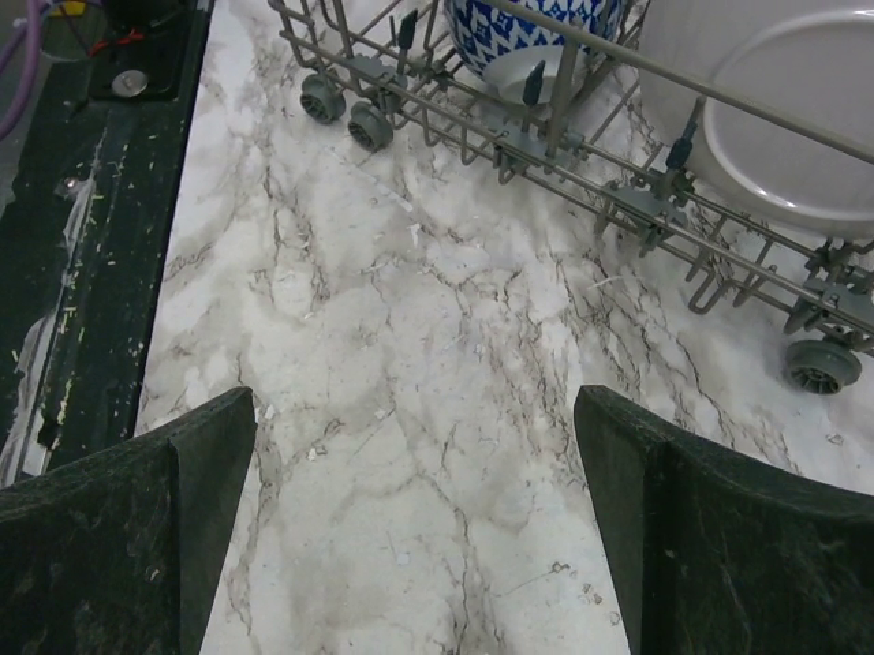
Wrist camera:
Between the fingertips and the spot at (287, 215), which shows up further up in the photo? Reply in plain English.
The spot at (287, 215) is further up in the photo.

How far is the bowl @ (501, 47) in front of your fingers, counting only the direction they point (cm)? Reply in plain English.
Looks like 24.9 cm.

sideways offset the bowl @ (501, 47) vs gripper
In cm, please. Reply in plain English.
Just about 4.8 cm right.

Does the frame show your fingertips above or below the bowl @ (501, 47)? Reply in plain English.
The fingertips appear below the bowl @ (501, 47) in the frame.

